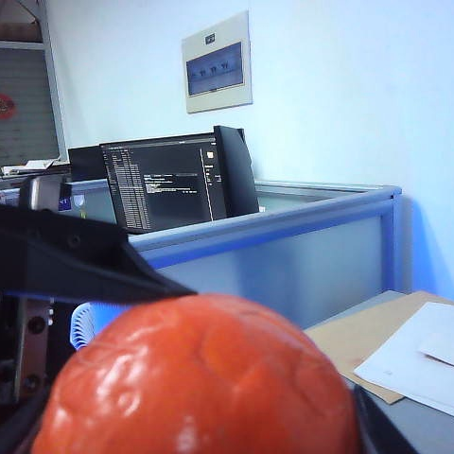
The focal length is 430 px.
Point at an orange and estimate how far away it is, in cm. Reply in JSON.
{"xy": [213, 374], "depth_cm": 8.0}
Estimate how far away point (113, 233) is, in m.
0.177
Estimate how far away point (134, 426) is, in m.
0.074
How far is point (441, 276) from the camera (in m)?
0.875
